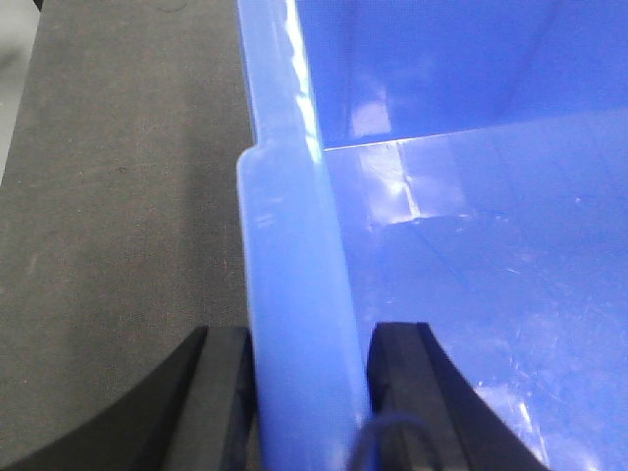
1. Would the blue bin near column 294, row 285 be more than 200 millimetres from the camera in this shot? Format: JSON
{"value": false}
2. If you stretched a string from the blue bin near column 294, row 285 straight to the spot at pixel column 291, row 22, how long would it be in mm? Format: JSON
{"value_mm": 73}
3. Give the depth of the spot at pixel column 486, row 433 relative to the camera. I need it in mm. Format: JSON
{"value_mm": 71}
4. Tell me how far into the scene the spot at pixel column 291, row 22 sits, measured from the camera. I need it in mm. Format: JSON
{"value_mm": 131}
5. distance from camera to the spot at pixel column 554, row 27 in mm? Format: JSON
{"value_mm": 257}
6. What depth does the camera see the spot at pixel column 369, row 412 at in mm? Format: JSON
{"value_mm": 87}
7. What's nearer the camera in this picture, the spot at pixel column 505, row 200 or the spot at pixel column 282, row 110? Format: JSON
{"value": "spot at pixel column 282, row 110"}
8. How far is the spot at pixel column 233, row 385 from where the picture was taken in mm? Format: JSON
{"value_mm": 85}
